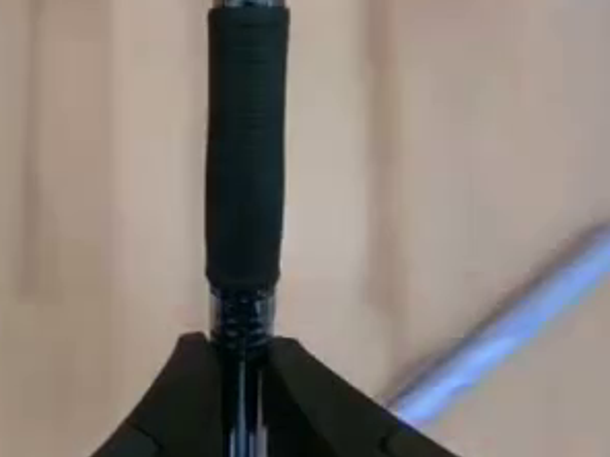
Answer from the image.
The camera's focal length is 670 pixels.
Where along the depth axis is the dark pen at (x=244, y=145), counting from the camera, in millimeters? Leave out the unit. 86
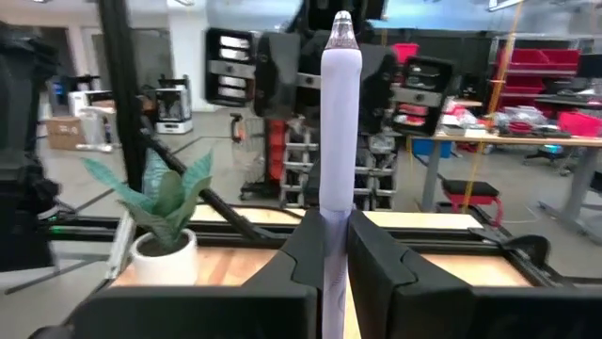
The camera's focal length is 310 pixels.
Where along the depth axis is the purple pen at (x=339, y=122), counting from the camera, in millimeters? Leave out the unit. 91
